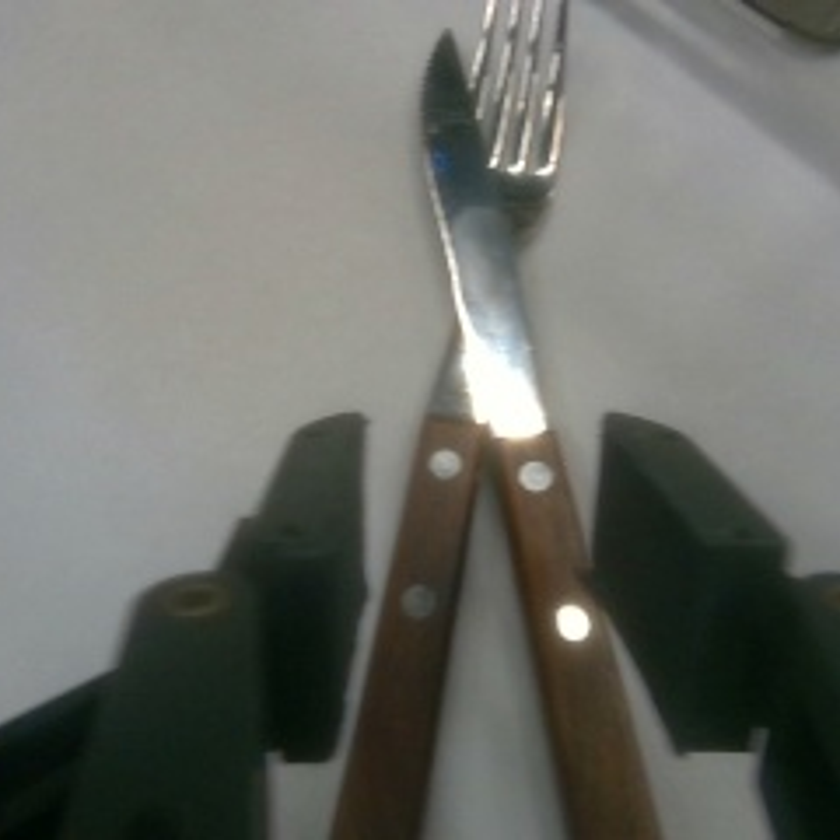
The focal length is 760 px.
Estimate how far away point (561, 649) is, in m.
0.122
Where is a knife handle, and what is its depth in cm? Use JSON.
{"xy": [390, 761], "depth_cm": 10.6}
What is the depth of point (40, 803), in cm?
5.8
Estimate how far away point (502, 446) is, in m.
0.152
